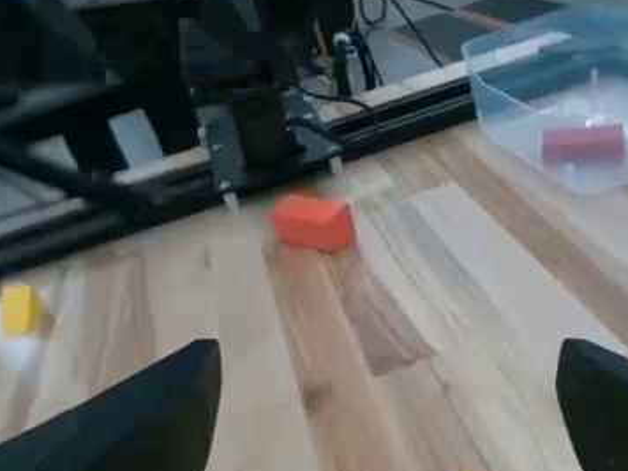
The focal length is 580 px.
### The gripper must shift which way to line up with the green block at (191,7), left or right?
Not visible

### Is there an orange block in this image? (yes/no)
Yes

